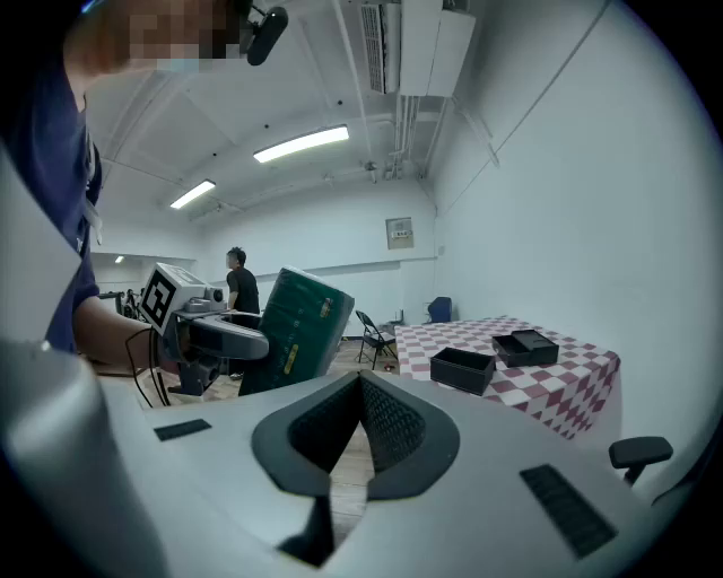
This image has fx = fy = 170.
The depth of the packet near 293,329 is 6.0 inches.
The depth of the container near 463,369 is 19.3 inches.
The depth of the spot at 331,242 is 126.2 inches.
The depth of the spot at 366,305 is 127.0 inches.
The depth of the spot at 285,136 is 75.0 inches.
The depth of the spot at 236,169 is 91.9 inches.
